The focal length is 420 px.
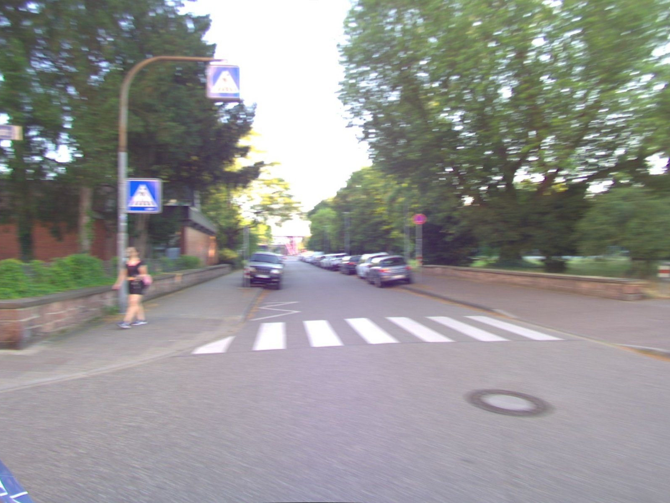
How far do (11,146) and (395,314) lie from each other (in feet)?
35.4

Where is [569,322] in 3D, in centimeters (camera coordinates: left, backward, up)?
(-501, -920, -149)

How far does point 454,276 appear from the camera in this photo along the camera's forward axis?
22111 mm

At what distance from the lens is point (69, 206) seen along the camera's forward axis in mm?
16179

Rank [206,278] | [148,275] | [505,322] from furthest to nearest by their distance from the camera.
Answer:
[206,278] > [505,322] > [148,275]

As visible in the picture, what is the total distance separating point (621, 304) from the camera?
1068 cm

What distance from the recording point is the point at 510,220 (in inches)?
696

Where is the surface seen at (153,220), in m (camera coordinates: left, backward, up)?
(7.83, -17.68, 1.29)

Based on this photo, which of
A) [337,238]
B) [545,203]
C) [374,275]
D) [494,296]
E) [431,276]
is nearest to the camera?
[494,296]

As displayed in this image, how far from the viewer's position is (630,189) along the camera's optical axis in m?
12.5

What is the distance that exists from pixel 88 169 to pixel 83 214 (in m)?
3.10

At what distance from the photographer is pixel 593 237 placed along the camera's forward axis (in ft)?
48.6

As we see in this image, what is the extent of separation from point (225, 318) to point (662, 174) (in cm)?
1446

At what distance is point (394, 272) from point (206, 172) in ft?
36.0

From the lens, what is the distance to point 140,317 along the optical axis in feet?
29.1

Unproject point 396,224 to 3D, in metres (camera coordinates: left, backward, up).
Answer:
(-5.65, -38.95, 2.46)

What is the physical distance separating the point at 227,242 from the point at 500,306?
40.0 metres

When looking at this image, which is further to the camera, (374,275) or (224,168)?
(374,275)

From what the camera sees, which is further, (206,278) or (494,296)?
(206,278)

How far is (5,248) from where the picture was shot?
1808 centimetres

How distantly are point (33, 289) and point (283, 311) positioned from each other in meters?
6.27

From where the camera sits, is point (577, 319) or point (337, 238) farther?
point (337, 238)

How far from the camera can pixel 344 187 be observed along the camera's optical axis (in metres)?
58.6
